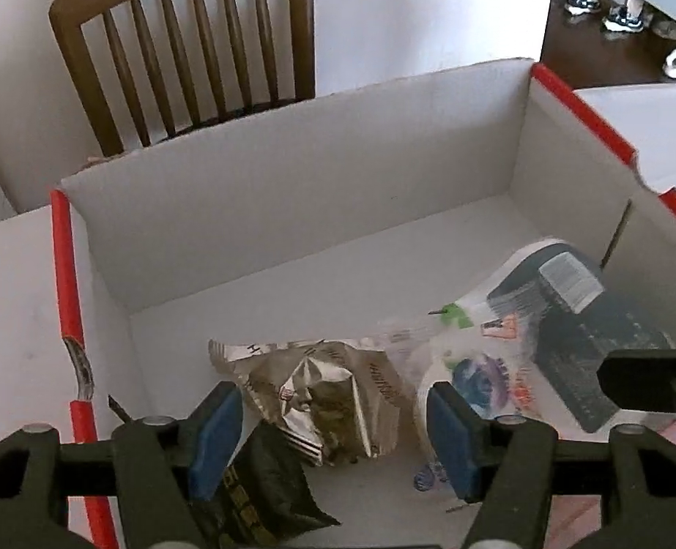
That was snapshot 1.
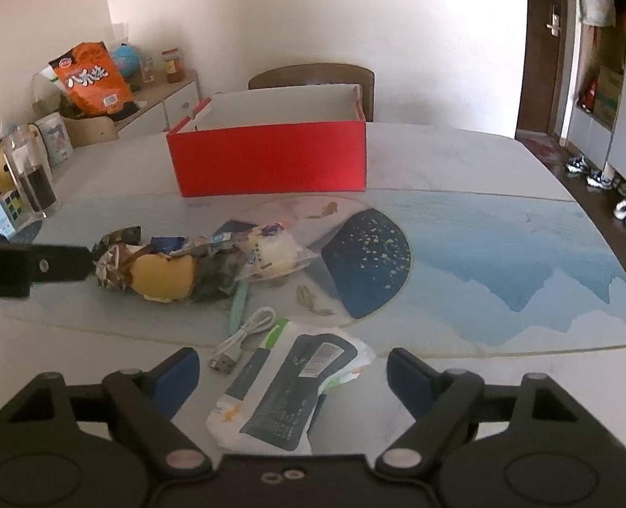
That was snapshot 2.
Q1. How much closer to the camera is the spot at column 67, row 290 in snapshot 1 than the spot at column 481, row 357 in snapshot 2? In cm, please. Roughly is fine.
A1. 9 centimeters.

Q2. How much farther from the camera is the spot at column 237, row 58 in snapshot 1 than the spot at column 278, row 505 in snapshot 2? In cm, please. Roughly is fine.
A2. 90 centimeters.

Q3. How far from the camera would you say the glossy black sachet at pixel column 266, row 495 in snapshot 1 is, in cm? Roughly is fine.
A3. 21 centimeters.

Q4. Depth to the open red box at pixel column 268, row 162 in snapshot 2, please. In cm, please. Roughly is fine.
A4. 50 centimeters.

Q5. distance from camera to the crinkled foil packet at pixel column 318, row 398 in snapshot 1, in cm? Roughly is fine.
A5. 24 centimeters.

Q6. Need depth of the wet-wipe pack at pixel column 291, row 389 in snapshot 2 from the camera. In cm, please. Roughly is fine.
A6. 23 centimeters.

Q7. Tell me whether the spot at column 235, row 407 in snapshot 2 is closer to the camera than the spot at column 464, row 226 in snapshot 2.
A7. Yes.

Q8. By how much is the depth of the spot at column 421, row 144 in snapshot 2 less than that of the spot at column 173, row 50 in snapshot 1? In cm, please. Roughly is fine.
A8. 23 centimeters.

